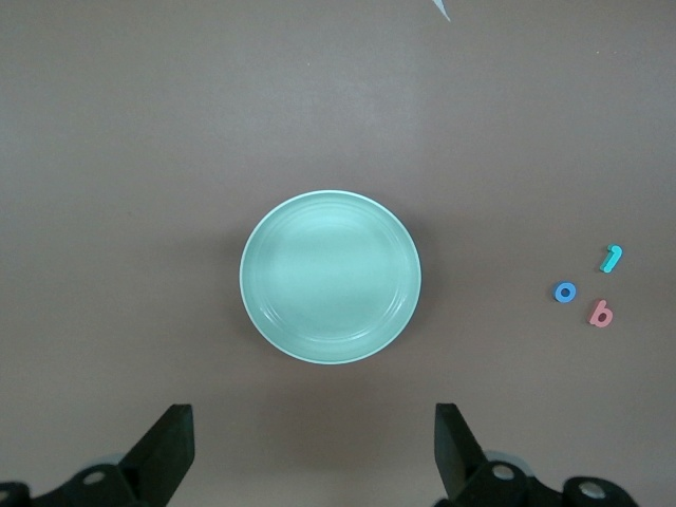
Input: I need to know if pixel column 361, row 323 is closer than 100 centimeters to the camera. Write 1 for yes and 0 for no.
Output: 1
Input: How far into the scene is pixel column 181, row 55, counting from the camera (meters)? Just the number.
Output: 0.415
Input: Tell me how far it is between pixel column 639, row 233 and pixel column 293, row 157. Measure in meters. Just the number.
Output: 0.407
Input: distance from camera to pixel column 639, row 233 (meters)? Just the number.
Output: 0.470
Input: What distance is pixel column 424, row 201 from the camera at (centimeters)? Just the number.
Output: 45.5
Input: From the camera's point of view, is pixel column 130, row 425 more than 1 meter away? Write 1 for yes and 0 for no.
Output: 0
